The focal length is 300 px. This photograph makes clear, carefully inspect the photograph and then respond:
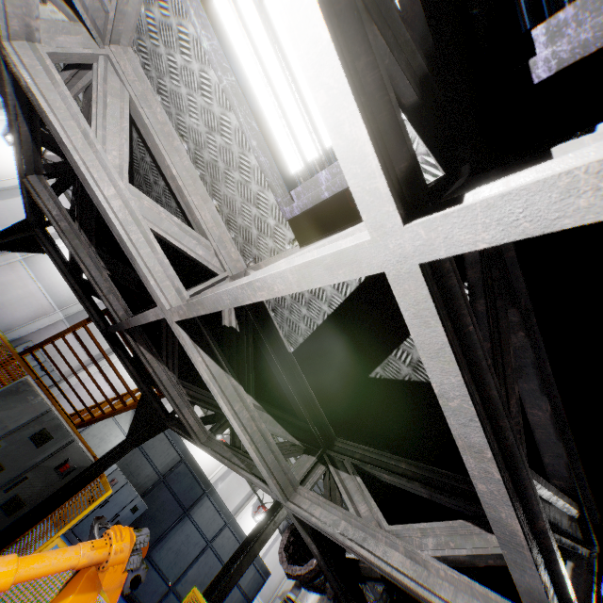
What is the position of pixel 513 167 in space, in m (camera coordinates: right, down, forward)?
(0.65, -0.42, 0.93)

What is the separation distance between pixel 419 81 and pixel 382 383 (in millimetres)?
1898

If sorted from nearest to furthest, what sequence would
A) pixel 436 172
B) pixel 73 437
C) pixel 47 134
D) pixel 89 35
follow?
pixel 436 172 < pixel 89 35 < pixel 47 134 < pixel 73 437

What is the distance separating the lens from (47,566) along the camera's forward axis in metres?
2.07

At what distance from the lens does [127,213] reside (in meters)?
2.22

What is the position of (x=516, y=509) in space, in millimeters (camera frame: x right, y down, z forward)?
(689, 665, 965)

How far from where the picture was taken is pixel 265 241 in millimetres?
2414

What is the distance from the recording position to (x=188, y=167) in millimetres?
2535

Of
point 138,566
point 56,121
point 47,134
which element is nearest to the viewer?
point 56,121

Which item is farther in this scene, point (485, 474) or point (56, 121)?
point (56, 121)

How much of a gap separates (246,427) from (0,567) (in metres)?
1.69

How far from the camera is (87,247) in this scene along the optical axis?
147 inches

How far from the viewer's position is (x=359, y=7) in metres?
0.74

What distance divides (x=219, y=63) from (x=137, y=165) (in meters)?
2.27

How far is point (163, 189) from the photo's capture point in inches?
122

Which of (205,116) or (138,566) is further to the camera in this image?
(138,566)

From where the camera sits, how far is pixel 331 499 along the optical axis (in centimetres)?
310

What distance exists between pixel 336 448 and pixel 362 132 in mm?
3069

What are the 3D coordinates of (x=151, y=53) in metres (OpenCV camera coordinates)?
(-1.11, -1.84, 2.23)

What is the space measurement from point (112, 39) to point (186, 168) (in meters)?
0.98

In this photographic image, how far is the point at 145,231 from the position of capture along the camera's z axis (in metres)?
2.25

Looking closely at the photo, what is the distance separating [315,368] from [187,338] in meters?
1.17

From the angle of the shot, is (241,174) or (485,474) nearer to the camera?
(485,474)
